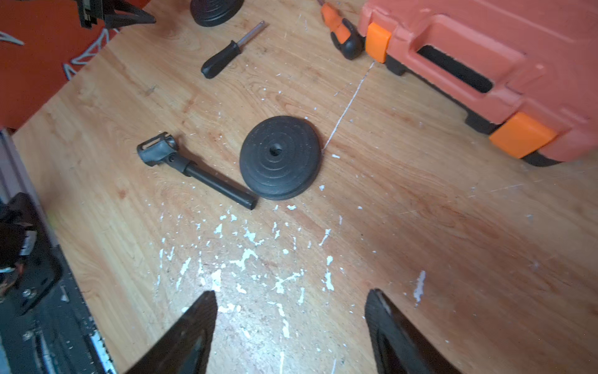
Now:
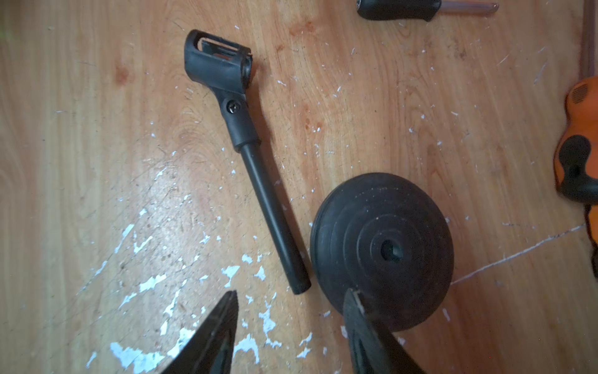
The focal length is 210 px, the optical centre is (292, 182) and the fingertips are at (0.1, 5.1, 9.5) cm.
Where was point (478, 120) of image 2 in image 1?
[291, 67]
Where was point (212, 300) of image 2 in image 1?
[218, 249]
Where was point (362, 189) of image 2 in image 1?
[248, 139]
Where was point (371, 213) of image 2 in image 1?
[257, 144]
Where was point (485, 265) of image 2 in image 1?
[339, 119]
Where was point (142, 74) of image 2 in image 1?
[130, 185]
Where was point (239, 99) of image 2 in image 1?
[173, 153]
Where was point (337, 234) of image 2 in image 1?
[249, 165]
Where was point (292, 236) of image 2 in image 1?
[237, 188]
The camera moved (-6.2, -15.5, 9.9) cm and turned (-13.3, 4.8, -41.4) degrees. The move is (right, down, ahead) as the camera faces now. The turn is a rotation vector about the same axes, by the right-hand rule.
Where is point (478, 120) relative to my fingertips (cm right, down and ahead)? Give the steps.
Same point in image 1: (291, 67)
Lens distortion: small, but non-square pixels can throw off triangulation
Depth ≈ 19.9 cm
Right of the camera ≈ 17.7 cm
Down from the camera ≈ -5.5 cm
Offset = (right, down, depth) − fingertips = (17.7, -5.5, 19.9) − (0.1, 5.1, 9.5) = (17.6, -10.6, 10.4) cm
If I closed now, would that point be between the fingertips? no
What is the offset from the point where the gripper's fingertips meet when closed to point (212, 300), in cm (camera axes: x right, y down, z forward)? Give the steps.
Same point in image 1: (218, 249)
Lens distortion: small
Corrected for the turn = (218, 249) rotated by (13.3, -4.8, 41.4) degrees = (190, 131)
Shift in y = 131 − 300 = -169 px
Pixels from centre = 131 − 182 = -51 px
Depth = (focal length × move down − pixels from centre × move ahead) ÷ shift = (210 × (-15.5) − (-51) × 9.9) ÷ (-169) = (-3255 − (-504.9)) ÷ (-169) = -2750.1 ÷ (-169) = 16.3 cm
Right of the camera ≈ -6.3 cm
Down from the camera ≈ 8.6 cm
Offset = (right, down, depth) − fingertips = (-6.3, 8.6, 16.3) − (0.1, 5.1, 9.5) = (-6.4, 3.5, 6.8) cm
If I closed now, would that point be between the fingertips? no
